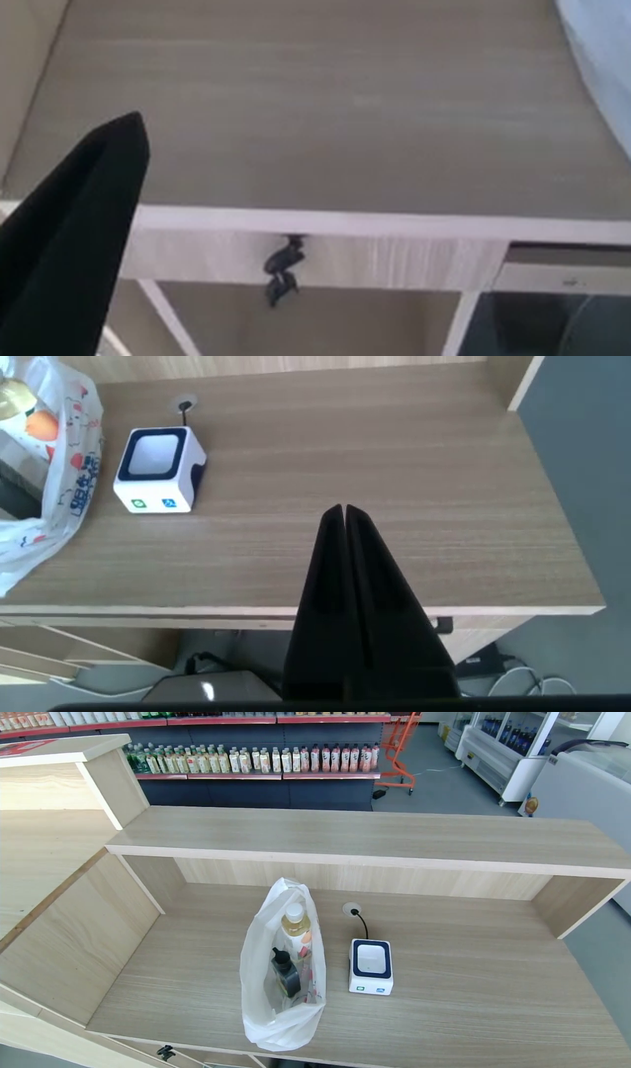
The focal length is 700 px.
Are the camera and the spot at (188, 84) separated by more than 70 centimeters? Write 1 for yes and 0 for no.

0

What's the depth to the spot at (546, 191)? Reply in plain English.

Looks like 42.3 centimeters.

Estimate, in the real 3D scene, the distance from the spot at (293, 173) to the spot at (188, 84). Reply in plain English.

It comes to 10.2 centimeters.

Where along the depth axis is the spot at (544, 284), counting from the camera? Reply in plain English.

53.7 centimeters.

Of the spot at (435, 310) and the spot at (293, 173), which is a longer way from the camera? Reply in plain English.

The spot at (435, 310) is the farther one.

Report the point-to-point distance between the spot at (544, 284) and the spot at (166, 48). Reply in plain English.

I get 32.9 centimeters.

